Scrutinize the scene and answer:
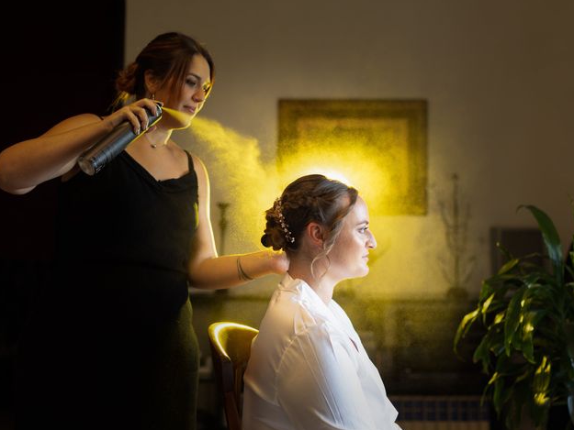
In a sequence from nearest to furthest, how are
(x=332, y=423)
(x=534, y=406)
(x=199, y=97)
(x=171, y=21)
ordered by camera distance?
(x=332, y=423)
(x=199, y=97)
(x=534, y=406)
(x=171, y=21)

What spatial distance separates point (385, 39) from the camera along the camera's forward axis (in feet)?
12.2

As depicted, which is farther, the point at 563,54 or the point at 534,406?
the point at 563,54

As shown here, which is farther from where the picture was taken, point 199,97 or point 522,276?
point 522,276

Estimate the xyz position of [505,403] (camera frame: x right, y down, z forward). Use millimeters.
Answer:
(794, 688, 2441)

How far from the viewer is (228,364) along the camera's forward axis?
4.26 ft

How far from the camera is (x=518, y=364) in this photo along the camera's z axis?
2.40m

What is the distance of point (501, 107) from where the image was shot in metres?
3.81

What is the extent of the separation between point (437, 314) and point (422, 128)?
1026 millimetres

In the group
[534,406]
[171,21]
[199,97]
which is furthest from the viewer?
[171,21]

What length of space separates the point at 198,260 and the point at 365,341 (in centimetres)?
196

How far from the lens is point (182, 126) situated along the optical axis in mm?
1510

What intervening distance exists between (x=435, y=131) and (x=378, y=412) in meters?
2.68

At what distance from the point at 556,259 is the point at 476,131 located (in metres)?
1.67

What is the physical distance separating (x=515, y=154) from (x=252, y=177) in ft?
5.41

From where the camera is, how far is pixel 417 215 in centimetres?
372

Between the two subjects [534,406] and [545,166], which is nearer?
[534,406]

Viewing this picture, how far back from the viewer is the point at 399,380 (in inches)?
132

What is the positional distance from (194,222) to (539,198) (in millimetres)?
2786

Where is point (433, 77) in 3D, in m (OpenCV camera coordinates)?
(0.83, -0.77, 3.78)

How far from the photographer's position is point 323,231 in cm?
144

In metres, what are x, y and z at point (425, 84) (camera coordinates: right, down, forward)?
(0.78, -0.73, 3.77)

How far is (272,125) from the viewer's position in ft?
11.5
